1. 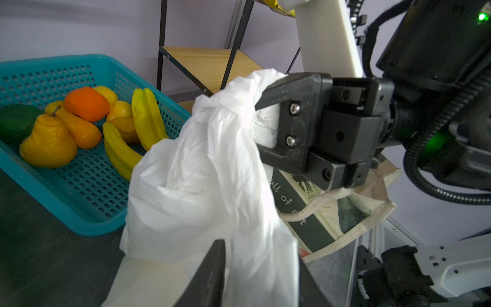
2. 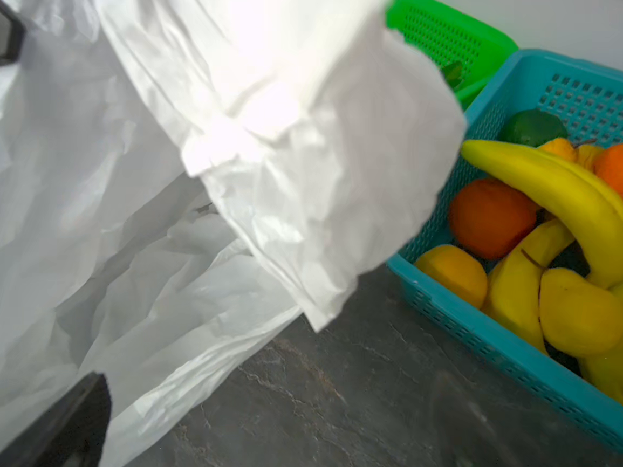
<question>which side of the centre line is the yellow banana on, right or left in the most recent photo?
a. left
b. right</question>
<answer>b.</answer>
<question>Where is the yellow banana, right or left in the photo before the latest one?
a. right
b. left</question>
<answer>b.</answer>
